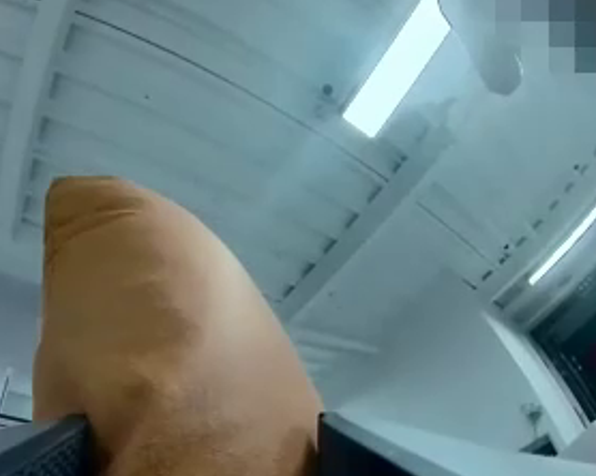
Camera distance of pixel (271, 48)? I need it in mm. Approximately 1415 mm.
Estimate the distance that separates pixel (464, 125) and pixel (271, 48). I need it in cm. About 134.7 cm.
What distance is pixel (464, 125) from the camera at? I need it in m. I'd estimate 2.049 m.
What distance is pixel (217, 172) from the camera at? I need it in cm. 170.8 cm from the camera.
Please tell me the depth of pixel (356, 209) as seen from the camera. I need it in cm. Close to 219.8 cm.
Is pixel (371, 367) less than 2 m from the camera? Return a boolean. false
